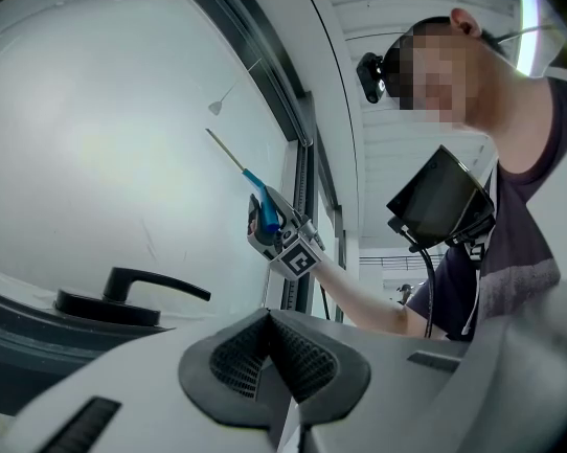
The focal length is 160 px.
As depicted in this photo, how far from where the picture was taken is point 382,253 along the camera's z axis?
357.6 cm

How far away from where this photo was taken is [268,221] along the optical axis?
29.5 cm

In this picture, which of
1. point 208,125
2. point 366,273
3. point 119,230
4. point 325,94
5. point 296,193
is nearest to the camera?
point 119,230

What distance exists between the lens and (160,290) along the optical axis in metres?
0.174

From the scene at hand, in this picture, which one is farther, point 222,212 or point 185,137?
point 222,212

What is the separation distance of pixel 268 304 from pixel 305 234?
10.44 inches

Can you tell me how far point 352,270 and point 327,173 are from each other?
1905 millimetres

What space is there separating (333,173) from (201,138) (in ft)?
6.087

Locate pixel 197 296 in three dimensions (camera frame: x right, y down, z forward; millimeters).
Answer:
(-116, 95, 183)

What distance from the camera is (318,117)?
4.187ft

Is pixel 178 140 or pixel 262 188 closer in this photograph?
pixel 178 140

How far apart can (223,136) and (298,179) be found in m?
0.339

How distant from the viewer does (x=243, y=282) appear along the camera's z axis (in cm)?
35.5

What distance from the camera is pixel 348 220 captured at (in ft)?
9.243

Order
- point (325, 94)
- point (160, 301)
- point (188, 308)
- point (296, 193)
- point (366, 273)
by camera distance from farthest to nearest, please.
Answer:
point (366, 273), point (325, 94), point (296, 193), point (188, 308), point (160, 301)

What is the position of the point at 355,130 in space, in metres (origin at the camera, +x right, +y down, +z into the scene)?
(0.720, -0.952, 1.391)

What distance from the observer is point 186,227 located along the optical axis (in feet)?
0.776

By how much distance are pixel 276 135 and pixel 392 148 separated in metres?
1.698

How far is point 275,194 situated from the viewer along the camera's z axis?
314mm

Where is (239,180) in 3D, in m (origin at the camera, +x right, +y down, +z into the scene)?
(-0.110, -0.117, 0.380)

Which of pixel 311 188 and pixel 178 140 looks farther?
pixel 311 188

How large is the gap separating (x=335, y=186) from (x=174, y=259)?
216.4cm

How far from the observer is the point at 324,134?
1429 mm
